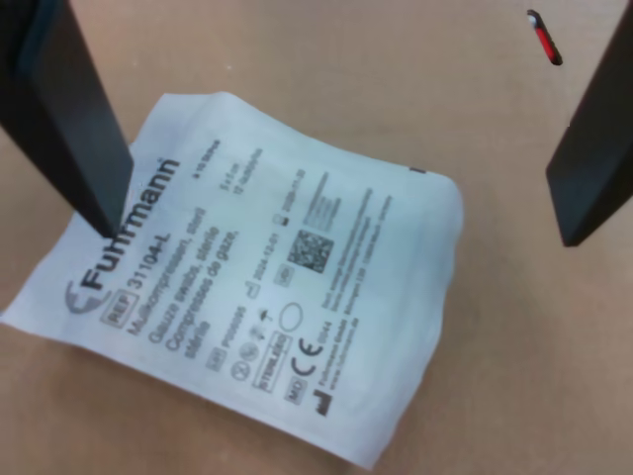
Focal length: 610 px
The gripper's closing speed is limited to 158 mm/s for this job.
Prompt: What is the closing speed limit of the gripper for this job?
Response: The gripper's closing speed is limited to 158 mm/s.

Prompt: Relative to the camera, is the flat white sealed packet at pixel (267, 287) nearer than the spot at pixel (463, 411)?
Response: yes

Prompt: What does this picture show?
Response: A pale Fuhrmann packet of sterile gauze swabs lies on a brown surface between two dark gripper fingers, with a small red and black object in the upper right.

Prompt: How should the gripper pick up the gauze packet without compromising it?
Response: Grip it gently by a sealed edge so the wrapper isn't torn or punctured and the contents stay sterile.

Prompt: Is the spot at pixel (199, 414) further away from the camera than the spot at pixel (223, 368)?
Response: yes

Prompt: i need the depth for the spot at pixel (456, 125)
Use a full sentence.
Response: Along the camera's viewing axis, the spot at pixel (456, 125) is 19.5 cm out.

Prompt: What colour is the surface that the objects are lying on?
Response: Brown or tan

